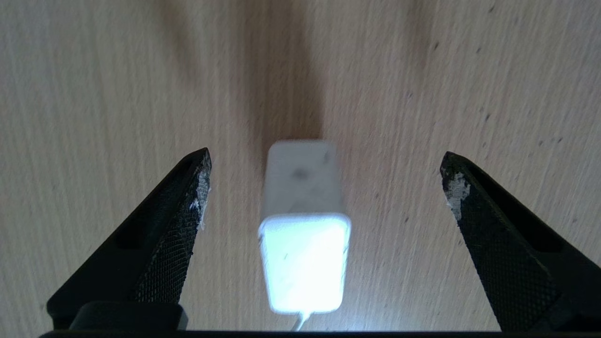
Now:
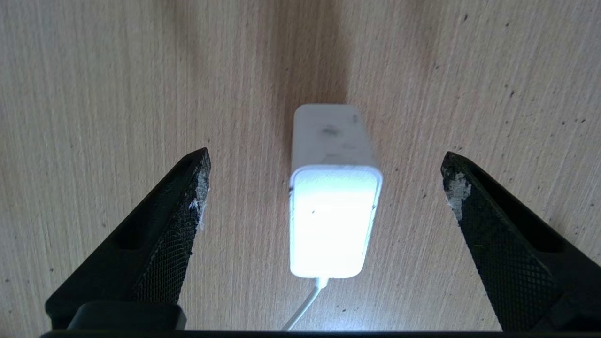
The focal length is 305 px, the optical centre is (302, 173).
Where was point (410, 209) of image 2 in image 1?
[394, 233]
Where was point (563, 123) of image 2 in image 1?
[541, 143]
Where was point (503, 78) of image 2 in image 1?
[478, 102]
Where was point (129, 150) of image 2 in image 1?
[111, 188]
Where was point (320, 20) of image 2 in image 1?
[291, 55]
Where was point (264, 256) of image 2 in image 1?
[251, 285]
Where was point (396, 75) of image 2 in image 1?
[371, 104]
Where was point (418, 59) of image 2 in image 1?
[391, 88]
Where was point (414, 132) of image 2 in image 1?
[393, 158]
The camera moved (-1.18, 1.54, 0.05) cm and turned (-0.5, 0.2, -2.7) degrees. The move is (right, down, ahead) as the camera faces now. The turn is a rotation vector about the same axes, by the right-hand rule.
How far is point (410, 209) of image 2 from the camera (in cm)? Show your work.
Same point in image 1: (394, 233)
Lens distortion: small
Without the rotation = (394, 233) rotated by (0.5, -0.2, 2.7) degrees = (390, 234)
Parallax in y = 234 - 209 = 25 px
Pixels from centre = 234 - 173 = 61 px
Depth = (focal length × move down - pixels from centre × move ahead) / parallax = (305 × 1.54 - 61 × 0.05) / 25 = (469.7 - 3.05) / 25 = 466.65 / 25 = 18.7 cm
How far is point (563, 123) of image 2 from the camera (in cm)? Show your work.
Same point in image 1: (541, 143)
Lens distortion: small
Without the rotation = (541, 143) rotated by (0.5, -0.2, 2.7) degrees = (541, 152)
Parallax in y = 152 - 123 = 29 px
Pixels from centre = 152 - 173 = -21 px
Depth = (focal length × move down - pixels from centre × move ahead) / parallax = (305 × 1.54 - (-21) × 0.05) / 29 = (469.7 - (-1.05)) / 29 = 470.75 / 29 = 16.2 cm
